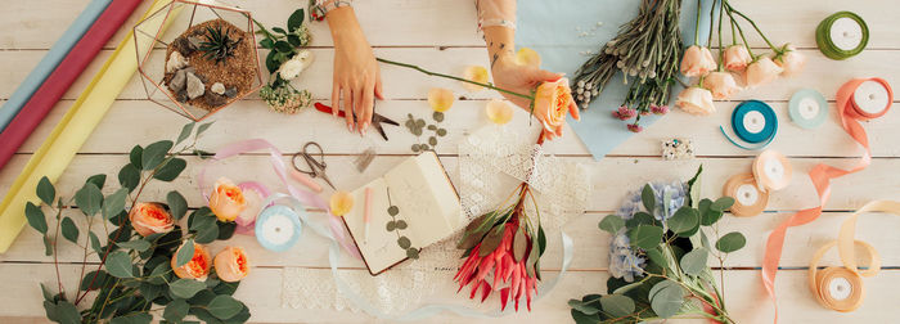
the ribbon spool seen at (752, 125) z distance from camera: 125 cm
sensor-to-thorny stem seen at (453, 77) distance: 109 cm
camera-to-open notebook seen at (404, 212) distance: 122 cm
